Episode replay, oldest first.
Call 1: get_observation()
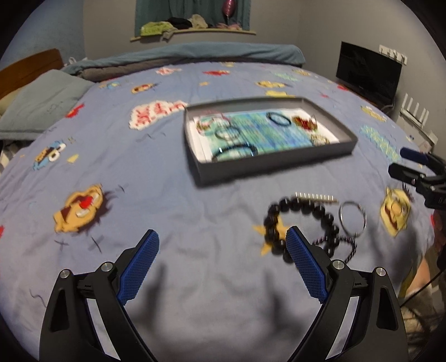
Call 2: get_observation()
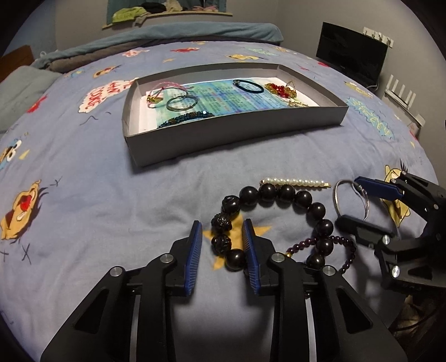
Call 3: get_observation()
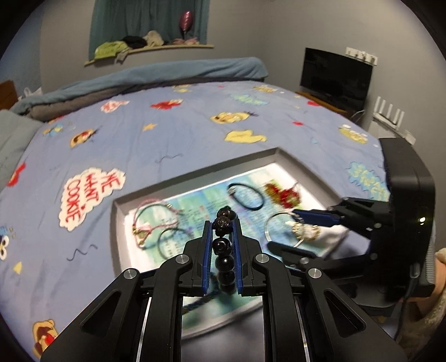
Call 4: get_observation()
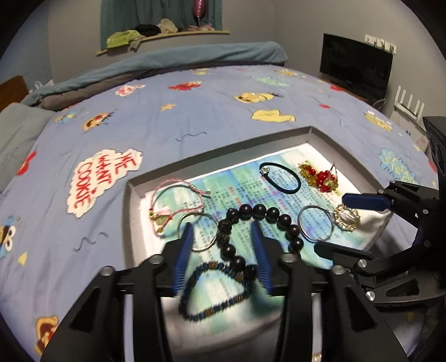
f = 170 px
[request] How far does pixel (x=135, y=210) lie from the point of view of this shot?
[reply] 18.2 centimeters
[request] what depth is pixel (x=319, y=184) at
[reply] 20.4 centimeters
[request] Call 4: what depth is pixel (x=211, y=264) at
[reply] 14.7 centimeters
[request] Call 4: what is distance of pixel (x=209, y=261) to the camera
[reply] 15.0 centimeters
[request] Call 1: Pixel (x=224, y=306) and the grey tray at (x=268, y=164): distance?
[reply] 17.4 centimeters
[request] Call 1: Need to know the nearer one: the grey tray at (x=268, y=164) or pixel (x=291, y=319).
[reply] Pixel (x=291, y=319)
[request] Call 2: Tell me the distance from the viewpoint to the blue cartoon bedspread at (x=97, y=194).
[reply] 12.1 centimeters
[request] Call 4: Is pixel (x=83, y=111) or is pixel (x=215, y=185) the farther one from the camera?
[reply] Pixel (x=83, y=111)
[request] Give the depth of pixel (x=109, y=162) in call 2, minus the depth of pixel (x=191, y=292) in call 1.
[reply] 2.1 centimeters
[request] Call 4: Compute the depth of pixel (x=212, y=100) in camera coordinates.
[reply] 42.3 centimeters
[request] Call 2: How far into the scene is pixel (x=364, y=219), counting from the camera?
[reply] 11.7 centimeters
